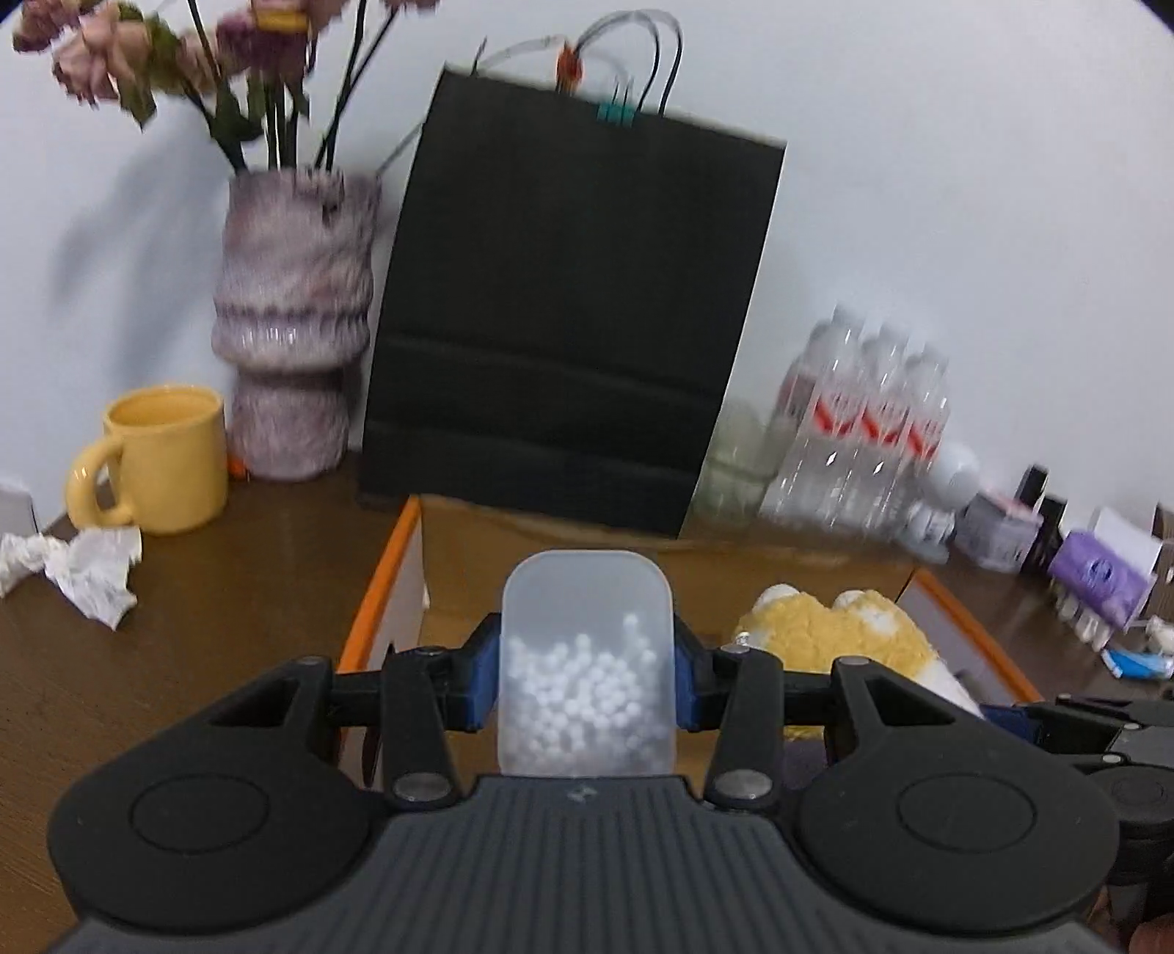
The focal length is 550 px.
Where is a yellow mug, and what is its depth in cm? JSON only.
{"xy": [166, 456], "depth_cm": 27.4}
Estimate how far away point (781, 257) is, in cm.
47.0
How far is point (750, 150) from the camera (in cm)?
32.2
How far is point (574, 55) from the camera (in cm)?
31.9
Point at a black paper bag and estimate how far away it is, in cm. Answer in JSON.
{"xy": [573, 315], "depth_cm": 36.7}
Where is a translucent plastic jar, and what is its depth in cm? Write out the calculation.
Pixel: (587, 660)
Edges: (499, 664), (674, 664)
Apparent span = 674 - 499 = 175 px
True span ≈ 4.0 cm
Depth = focal length × true span / apparent span = 550 × 4.0 / 175 = 12.6 cm
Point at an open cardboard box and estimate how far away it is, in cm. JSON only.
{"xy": [469, 557], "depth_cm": 29.0}
